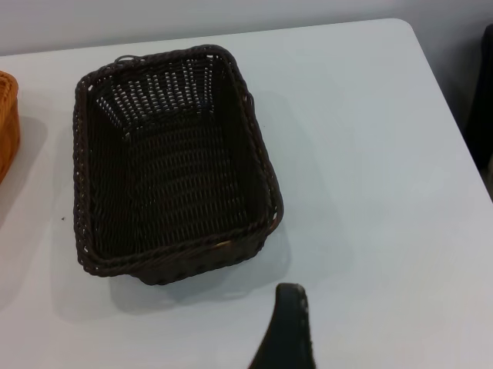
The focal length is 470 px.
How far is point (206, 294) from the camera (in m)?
0.533
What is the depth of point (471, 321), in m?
0.499
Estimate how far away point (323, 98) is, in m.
0.696
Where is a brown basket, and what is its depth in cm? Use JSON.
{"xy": [179, 201], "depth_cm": 59.6}
